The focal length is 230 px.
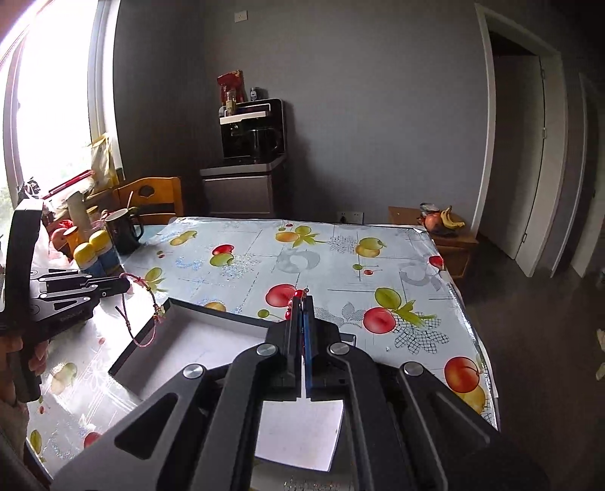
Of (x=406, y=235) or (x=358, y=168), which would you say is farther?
(x=358, y=168)

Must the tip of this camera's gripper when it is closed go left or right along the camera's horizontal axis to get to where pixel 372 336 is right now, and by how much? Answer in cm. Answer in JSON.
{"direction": "right", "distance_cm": 10.3}

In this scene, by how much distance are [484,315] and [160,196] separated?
1.850 meters

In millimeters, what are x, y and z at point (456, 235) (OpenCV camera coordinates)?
(830, -67, 1034)

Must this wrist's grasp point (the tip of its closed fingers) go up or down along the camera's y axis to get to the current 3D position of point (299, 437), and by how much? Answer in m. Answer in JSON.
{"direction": "down", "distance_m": 0.165}

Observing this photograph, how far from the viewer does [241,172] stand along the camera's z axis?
1.089 m

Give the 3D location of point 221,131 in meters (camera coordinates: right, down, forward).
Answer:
(-0.488, -0.726, 1.262)

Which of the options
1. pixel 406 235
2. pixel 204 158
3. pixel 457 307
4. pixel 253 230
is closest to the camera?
pixel 457 307

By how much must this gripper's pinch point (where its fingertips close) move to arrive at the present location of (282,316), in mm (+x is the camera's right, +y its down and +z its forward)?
(-28, 69, 221)

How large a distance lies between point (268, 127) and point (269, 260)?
978 millimetres

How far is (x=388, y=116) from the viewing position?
1.095m

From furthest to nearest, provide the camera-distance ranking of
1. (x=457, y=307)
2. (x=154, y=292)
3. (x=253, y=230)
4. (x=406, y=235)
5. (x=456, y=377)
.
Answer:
(x=253, y=230) > (x=406, y=235) > (x=154, y=292) > (x=457, y=307) > (x=456, y=377)

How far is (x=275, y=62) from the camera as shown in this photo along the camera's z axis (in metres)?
1.045

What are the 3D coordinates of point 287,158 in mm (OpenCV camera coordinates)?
(-77, -544, 1346)

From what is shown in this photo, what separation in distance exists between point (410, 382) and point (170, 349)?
340 millimetres

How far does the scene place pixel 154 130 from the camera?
1038mm

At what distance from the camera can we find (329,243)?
0.532m

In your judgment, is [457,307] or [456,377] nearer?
[456,377]

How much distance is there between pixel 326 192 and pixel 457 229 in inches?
32.14

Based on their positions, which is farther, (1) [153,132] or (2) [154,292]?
(1) [153,132]

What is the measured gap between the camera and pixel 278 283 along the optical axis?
1.371 feet

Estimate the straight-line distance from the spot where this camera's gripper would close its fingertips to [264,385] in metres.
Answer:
0.064

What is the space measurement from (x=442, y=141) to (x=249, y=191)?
114.7 cm

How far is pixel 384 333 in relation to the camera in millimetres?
305

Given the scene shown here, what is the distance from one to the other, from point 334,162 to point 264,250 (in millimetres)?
984

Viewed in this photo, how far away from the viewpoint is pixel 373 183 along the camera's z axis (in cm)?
132.0

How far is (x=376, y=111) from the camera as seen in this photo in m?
1.098
